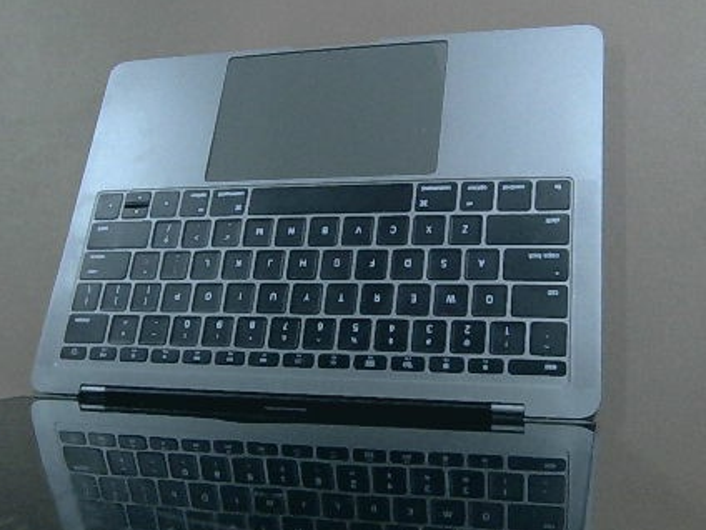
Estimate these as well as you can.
How far away does the surface at (267, 465) sit from the point where this was shot? Round it. Reply in plain English. Answer: The scene depth at the surface at (267, 465) is 10 inches.
Estimate the camera's range to the surface at (685, 245). Round it. Reply in plain English. Answer: Looking through the camera, the surface at (685, 245) is about 14 inches away.
Tell me by how much the surface at (139, 65) is farther from the camera than the surface at (310, 469). Round it. Reply in plain English. Answer: The extra depth of the surface at (139, 65) over the surface at (310, 469) is 9 inches.
Which is nearer to us in this shot, the surface at (538, 519) or the surface at (538, 240)? Reply in plain English. Answer: Between the surface at (538, 519) and the surface at (538, 240), the one closer to the camera is the surface at (538, 519).
